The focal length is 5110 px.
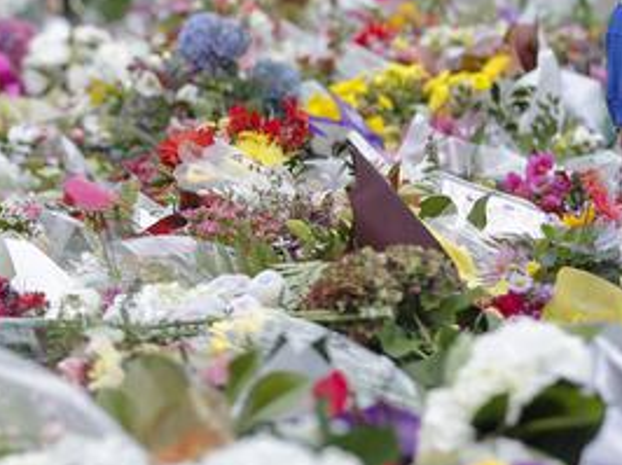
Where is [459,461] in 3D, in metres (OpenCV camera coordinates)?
(0.18, 0.28, 6.31)

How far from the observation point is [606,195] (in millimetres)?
11083

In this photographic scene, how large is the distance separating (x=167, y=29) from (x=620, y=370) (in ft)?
32.5

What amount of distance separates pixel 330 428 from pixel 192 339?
1.51m

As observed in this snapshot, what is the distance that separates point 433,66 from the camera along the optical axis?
14277 mm

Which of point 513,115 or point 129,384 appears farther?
point 513,115

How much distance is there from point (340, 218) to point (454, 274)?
1241 mm

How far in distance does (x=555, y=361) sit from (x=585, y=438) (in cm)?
11

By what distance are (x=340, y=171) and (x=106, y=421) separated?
4.25m

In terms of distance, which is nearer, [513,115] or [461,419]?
[461,419]

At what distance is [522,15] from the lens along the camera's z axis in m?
16.1

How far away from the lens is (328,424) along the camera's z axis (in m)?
6.40

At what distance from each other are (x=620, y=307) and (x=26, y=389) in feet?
7.95

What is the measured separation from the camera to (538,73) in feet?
41.0

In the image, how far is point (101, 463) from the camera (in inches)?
236

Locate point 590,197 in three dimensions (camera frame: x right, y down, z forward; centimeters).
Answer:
(60, -8, 1100)

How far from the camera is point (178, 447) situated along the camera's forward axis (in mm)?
6226

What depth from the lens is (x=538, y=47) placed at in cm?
1316

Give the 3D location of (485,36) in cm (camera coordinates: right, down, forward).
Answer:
(50, -57, 1473)

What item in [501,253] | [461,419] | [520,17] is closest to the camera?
[461,419]

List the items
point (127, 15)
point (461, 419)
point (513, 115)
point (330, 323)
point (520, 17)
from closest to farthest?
point (461, 419) → point (330, 323) → point (513, 115) → point (520, 17) → point (127, 15)

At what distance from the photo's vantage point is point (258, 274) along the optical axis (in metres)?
9.02

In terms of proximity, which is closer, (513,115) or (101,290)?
(101,290)
